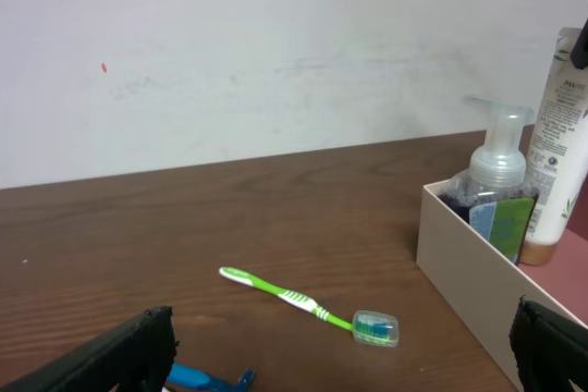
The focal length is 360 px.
Q1. How far should I advance the hand so its fingertips are level with the white tube?
A1. 20.1 cm

Q2. How far sideways must you move the gripper to be aligned with the white tube?
A2. right 18.7 cm

Q3. lateral offset of the toothbrush @ (372, 327) from the gripper fingers?
A3. right 3.0 cm

Q4. How far is it, along the gripper's heading, from the fingertips to the toothbrush @ (372, 327)?
A4. 13.4 cm

